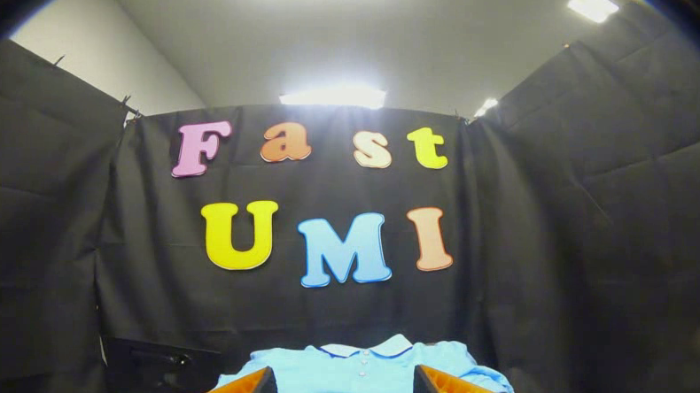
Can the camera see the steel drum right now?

no

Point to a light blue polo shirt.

351,381

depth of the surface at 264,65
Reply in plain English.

The scene depth at the surface at 264,65 is 2700mm.

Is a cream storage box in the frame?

no

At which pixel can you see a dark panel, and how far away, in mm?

160,367, 436mm

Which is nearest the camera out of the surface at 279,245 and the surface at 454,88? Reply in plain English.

When the surface at 279,245 and the surface at 454,88 are compared by distance to the camera, the closer is the surface at 279,245.

